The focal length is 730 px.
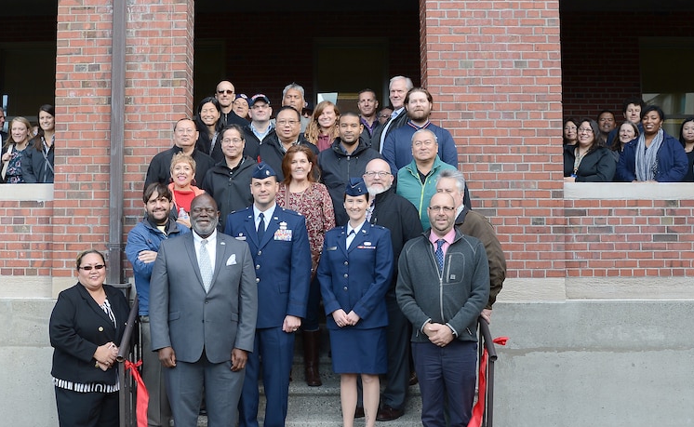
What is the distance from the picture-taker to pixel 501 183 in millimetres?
6453

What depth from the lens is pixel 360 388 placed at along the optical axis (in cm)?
557

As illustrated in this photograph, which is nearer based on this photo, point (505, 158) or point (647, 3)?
point (505, 158)

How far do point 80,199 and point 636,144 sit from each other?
5363 mm

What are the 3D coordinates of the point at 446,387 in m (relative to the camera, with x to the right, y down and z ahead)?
(0.67, 1.18, 4.95)

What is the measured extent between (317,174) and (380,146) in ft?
2.49

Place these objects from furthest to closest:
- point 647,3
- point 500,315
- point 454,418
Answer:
point 647,3, point 500,315, point 454,418

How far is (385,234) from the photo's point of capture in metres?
5.25

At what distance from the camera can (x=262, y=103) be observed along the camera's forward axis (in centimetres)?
663

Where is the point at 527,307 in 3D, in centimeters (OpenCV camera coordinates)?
(152, 80, 623)

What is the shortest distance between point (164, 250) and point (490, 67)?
11.1 feet

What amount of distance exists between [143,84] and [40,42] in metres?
4.88

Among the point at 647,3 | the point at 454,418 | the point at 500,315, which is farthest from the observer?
the point at 647,3

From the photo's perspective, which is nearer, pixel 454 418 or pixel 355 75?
pixel 454 418

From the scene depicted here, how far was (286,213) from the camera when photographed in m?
5.37

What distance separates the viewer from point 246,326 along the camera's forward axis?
5002 millimetres

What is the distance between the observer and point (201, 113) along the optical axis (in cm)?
659

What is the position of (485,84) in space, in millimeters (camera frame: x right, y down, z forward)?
(1215, -1136, 6584)

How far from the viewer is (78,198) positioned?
6452 mm

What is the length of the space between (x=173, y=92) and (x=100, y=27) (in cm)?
92

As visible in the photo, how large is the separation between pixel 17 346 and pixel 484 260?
163 inches

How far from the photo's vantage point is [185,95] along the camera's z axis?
21.8 ft
